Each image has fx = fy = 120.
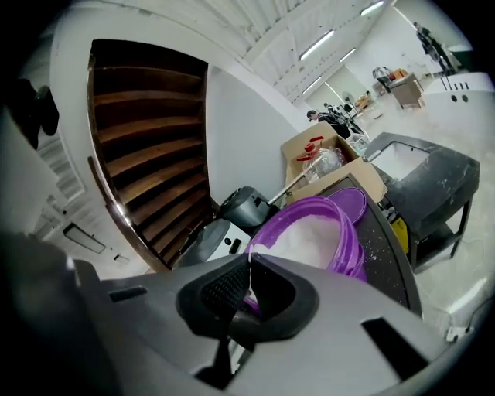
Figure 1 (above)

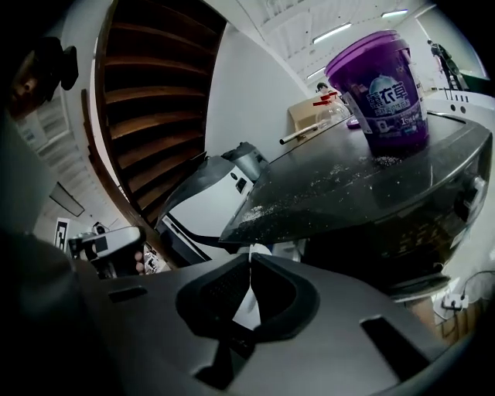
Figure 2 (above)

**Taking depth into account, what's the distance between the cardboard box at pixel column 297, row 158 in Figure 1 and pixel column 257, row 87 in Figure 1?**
130.1cm

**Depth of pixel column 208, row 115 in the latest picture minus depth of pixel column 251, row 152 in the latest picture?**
21.5cm

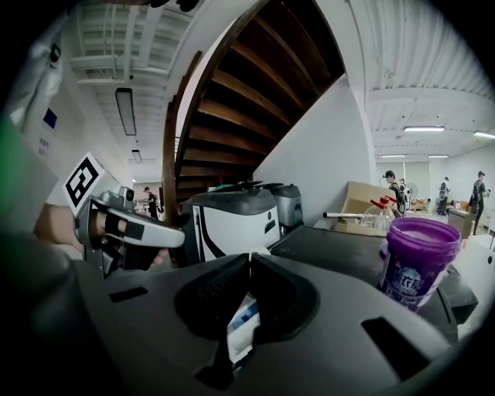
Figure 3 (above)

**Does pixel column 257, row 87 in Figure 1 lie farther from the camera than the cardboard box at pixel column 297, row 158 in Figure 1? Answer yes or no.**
yes

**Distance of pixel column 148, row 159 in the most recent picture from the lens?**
361.2cm

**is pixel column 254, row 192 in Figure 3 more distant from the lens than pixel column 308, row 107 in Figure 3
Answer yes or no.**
no

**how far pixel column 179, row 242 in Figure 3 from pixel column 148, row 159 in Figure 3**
540.2cm

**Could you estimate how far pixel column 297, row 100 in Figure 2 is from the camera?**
106.4cm

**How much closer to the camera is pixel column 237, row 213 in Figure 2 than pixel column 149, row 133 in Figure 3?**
175.9cm

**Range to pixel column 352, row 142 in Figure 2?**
22.4cm

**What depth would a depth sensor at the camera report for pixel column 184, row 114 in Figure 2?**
111.9cm

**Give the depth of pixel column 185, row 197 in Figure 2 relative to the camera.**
48.0cm

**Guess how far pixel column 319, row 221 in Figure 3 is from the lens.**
119.4cm

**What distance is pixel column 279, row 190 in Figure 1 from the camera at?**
157.5cm

